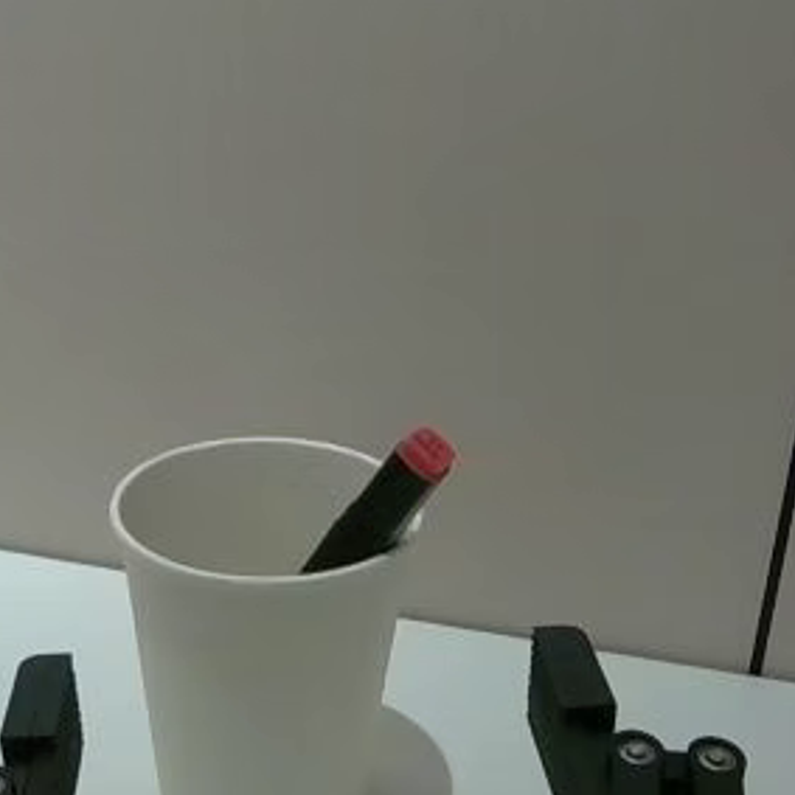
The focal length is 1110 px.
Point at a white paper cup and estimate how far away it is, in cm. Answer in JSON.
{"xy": [262, 658], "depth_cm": 27.5}
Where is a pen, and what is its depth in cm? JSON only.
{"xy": [417, 464], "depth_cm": 26.6}
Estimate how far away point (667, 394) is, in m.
0.384
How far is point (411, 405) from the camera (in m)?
0.415
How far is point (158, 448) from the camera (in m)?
0.457
